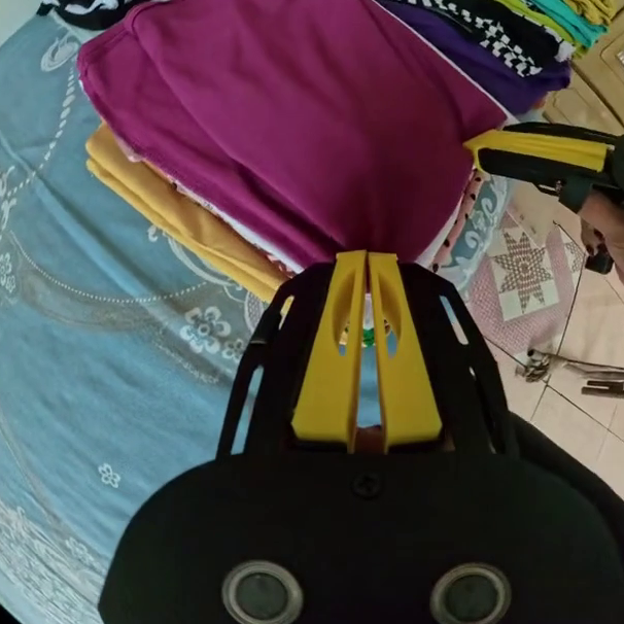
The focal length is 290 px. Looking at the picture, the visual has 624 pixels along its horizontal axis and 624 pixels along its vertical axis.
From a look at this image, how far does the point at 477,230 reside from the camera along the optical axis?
37.3 cm

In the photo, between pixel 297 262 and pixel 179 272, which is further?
pixel 179 272

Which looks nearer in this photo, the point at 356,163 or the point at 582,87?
the point at 356,163

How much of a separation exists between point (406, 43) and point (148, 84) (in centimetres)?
34.4

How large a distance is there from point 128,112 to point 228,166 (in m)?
0.152

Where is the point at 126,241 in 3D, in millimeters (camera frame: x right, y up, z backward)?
(-260, 85, -352)

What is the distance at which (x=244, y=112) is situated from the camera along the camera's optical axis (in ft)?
0.773

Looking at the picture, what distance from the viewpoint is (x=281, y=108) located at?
0.236 meters

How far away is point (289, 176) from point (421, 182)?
136 millimetres

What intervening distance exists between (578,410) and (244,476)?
2.102 meters

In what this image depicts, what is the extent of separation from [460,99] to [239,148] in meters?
0.298

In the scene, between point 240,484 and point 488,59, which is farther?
point 488,59

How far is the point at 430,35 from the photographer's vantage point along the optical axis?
0.308 m

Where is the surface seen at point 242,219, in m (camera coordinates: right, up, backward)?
(-0.069, 0.086, -0.267)

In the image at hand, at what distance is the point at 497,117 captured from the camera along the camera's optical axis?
28.5 cm

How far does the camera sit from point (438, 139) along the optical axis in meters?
0.264

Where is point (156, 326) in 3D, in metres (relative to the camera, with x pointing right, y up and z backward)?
(-0.203, -0.024, -0.353)

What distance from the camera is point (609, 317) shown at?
1198 millimetres

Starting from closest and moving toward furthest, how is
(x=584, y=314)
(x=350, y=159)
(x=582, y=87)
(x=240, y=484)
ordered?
1. (x=240, y=484)
2. (x=350, y=159)
3. (x=582, y=87)
4. (x=584, y=314)

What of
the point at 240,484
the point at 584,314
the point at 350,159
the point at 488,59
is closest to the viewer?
the point at 240,484

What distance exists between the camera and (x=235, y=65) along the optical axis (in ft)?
0.755

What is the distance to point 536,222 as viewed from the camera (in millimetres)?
1131

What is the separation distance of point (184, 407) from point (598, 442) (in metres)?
2.445
